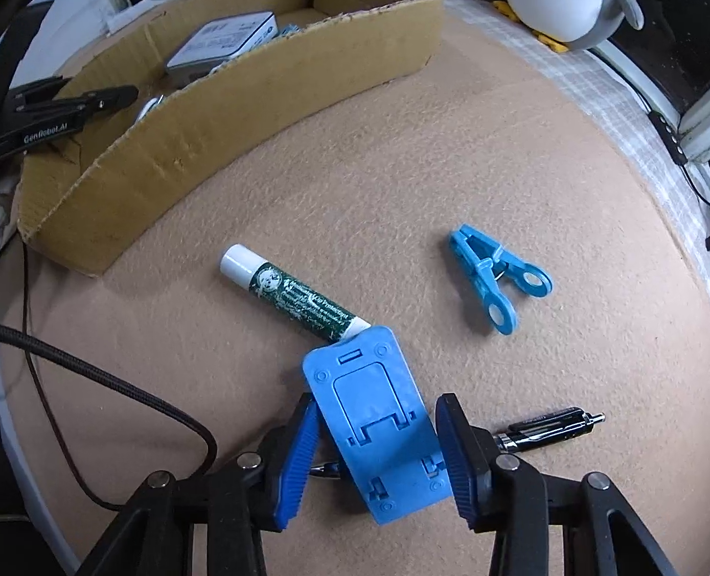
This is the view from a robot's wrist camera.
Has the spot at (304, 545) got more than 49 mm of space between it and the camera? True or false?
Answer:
true
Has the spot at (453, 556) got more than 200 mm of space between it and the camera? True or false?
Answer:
false
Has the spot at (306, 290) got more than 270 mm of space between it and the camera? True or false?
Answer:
false
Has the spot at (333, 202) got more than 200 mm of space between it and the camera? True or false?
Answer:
false
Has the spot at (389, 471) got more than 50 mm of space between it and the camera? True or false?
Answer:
true
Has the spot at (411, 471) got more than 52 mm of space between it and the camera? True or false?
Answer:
true
